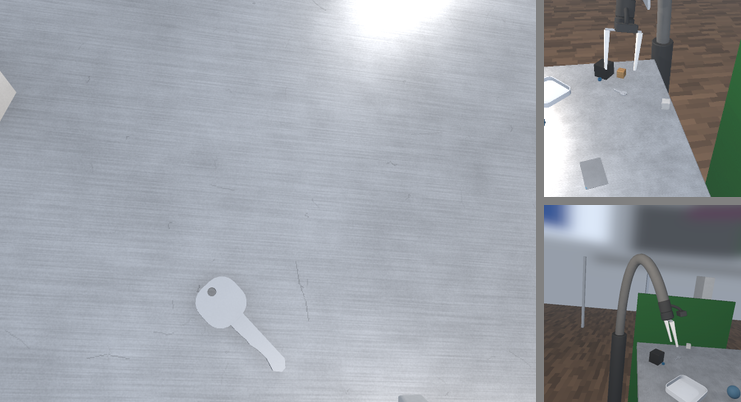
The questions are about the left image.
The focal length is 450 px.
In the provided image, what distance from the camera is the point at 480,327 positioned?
0.222 meters

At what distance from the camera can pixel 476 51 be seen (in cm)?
26.9

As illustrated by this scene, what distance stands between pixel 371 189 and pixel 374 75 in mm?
68

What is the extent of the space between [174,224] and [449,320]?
0.143 meters

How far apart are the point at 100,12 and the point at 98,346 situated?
0.555ft

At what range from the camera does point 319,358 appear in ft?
0.676

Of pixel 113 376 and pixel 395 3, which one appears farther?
pixel 395 3

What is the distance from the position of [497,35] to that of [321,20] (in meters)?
0.111

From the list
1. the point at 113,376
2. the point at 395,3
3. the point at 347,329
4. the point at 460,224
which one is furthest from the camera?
the point at 395,3

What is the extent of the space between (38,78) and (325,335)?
18.8 centimetres

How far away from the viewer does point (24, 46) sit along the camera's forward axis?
0.225 m

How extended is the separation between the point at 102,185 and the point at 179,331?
7.7 cm

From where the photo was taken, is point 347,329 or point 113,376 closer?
point 113,376

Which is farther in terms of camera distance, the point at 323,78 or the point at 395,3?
the point at 395,3

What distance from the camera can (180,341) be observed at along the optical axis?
0.199 m

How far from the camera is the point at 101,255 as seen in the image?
0.203 metres

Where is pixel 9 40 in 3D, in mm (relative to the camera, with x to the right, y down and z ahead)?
(-130, -81, 225)

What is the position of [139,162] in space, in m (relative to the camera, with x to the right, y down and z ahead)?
(-0.063, -0.019, 0.218)

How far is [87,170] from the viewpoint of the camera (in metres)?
0.213

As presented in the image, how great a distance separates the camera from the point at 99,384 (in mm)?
189

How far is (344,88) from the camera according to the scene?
0.811ft

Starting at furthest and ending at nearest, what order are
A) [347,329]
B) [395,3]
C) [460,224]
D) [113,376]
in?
[395,3], [460,224], [347,329], [113,376]

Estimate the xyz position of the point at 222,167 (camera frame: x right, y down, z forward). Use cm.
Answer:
(-2.3, -1.7, 22.4)
